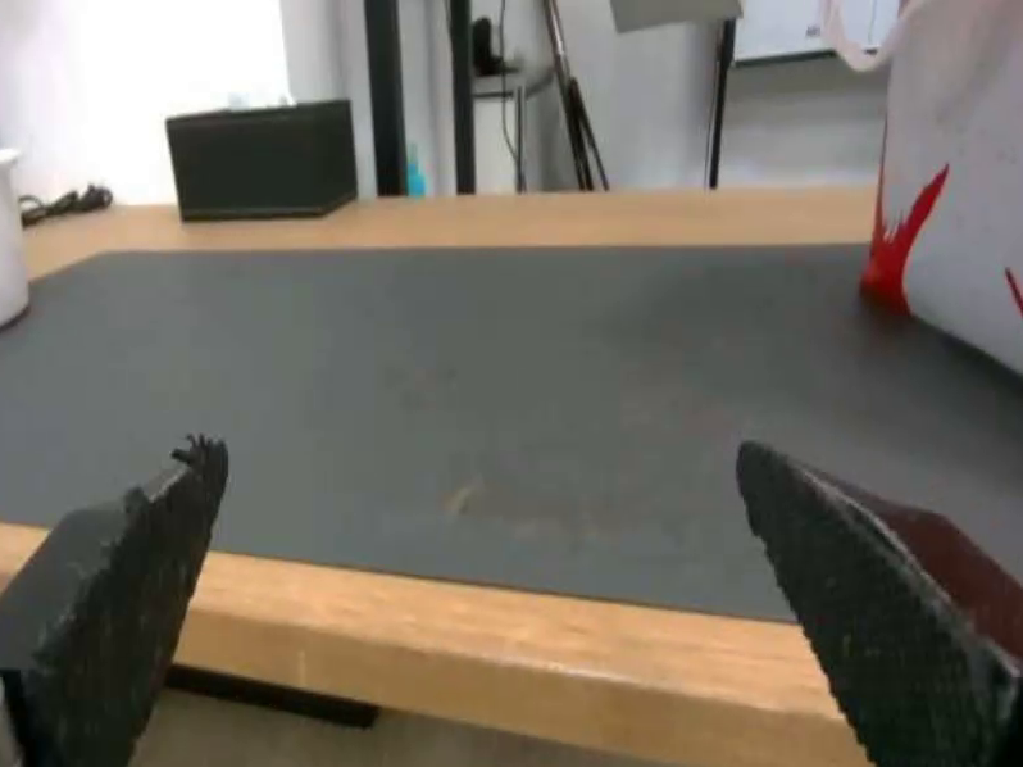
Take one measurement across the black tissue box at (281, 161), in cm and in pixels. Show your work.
Actual size ~ 22.5 cm
Endpoints: (173, 171), (354, 155)
Apparent size = sqrt((354 - 173)**2 + (171 - 155)**2) = 182 px
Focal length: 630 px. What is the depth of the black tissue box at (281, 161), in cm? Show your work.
Depth = focal length * actual size / apparent size = 630 * 22.5 / 182 = 77.9 cm
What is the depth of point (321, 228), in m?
0.709
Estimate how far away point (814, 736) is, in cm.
19.9
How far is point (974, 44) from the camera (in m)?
0.300
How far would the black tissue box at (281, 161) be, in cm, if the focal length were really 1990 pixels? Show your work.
Depth = focal length * actual size / apparent size = 1990 * 22.5 / 182 = 246.0 cm
